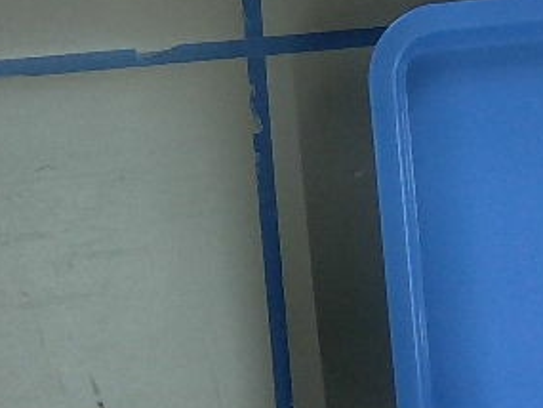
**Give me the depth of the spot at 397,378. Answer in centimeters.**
Approx. 48.0cm

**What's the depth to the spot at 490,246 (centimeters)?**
Approx. 49.9cm

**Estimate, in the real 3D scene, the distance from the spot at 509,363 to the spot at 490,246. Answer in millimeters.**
Approx. 68mm

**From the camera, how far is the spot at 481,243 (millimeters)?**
Approx. 498mm

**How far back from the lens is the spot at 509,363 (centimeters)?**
Approx. 51.2cm

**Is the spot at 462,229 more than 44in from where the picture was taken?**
No

